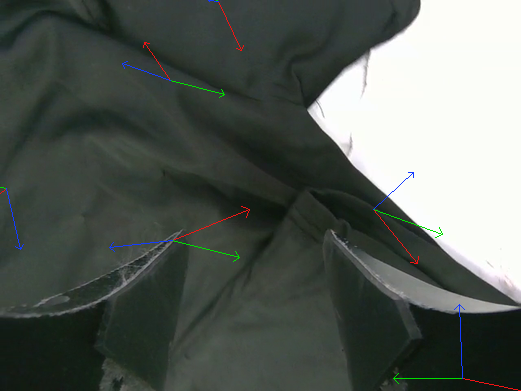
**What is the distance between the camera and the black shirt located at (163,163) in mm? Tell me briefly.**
Along the camera's viewing axis, the black shirt located at (163,163) is 196 mm out.

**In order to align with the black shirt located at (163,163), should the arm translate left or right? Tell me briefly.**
To reach the black shirt located at (163,163), the hand has to go left.

